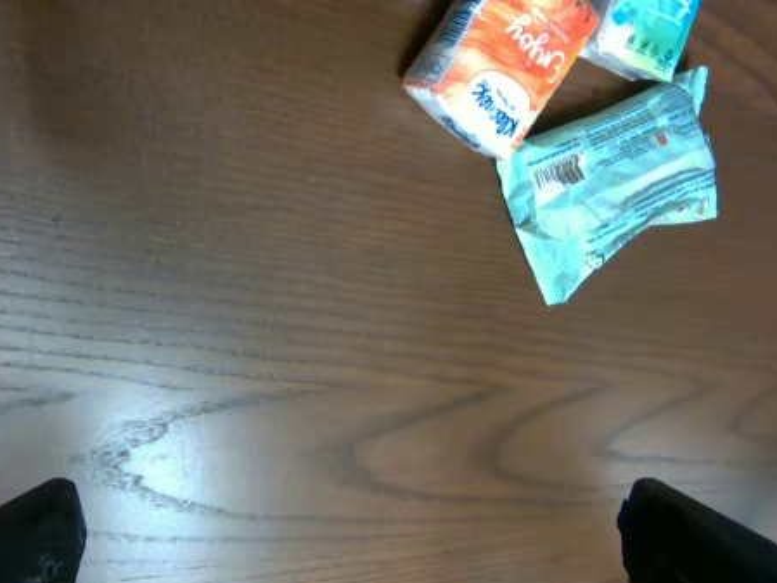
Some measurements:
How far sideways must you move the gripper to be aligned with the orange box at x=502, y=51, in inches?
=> 2.4 inches right
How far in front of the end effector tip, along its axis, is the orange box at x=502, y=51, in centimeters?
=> 17.0 centimeters
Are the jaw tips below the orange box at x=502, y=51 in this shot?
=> yes
